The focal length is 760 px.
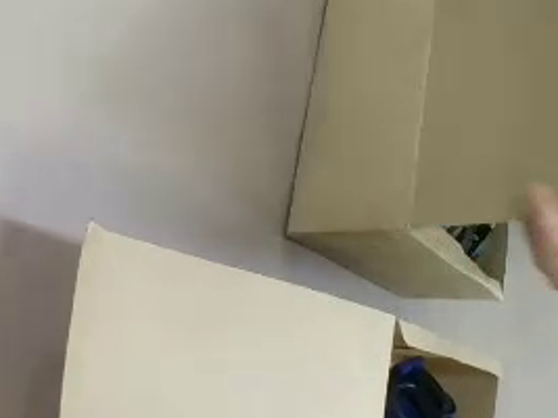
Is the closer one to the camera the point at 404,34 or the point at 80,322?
the point at 80,322

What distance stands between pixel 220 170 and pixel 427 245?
5.11 inches

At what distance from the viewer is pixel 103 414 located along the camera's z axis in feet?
0.925

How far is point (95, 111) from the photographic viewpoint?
356 millimetres

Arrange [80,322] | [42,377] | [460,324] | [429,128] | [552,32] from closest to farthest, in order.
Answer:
[80,322]
[42,377]
[552,32]
[429,128]
[460,324]

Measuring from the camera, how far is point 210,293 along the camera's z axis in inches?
12.85

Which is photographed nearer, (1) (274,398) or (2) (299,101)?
(1) (274,398)

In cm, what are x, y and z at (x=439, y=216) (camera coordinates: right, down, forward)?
(8.8, 0.4, 40.8)

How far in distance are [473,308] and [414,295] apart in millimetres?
163

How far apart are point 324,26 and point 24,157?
9.85 inches

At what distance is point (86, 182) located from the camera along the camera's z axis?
1.151 feet

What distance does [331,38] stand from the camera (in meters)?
0.493

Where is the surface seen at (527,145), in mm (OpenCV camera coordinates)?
(127, -34, 375)

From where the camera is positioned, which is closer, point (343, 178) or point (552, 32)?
point (552, 32)

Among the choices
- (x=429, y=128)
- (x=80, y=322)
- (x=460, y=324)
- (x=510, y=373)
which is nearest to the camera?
(x=80, y=322)

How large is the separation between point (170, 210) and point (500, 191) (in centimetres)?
17.3

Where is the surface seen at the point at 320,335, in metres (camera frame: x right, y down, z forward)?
(0.020, 0.062, 0.372)

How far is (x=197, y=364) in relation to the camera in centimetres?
31.7

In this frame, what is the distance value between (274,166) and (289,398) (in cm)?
16.2

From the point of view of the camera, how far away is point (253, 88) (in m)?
0.452

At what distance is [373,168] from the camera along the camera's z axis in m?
0.442

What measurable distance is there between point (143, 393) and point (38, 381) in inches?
2.32

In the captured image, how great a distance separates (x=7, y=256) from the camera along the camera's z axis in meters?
0.314
